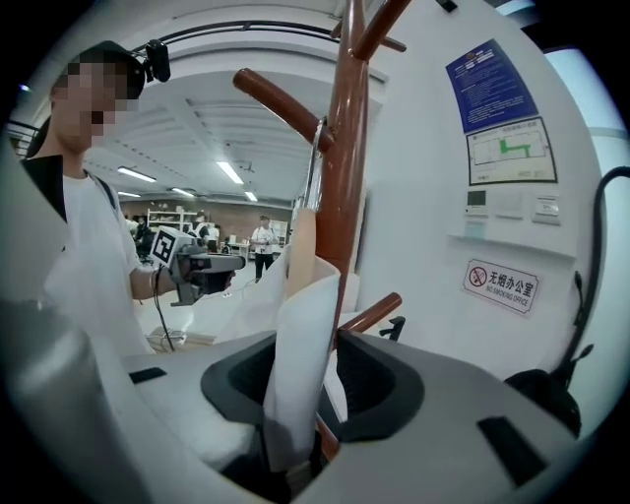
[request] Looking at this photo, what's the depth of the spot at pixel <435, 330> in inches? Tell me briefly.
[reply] Roughly 18 in.
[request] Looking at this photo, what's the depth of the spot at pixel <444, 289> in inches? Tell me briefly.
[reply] Roughly 18 in.
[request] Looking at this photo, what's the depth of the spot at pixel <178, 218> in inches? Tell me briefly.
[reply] Roughly 149 in.
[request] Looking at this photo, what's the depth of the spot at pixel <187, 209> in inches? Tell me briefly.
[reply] Roughly 152 in.
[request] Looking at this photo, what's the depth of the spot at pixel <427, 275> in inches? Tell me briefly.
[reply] Roughly 21 in.
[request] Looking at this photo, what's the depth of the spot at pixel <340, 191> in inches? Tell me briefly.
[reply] Roughly 4 in.
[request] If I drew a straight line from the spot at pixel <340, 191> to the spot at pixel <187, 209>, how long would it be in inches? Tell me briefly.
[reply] About 228 in apart.
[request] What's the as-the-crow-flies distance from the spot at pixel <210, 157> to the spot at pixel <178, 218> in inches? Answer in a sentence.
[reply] It's about 110 in.
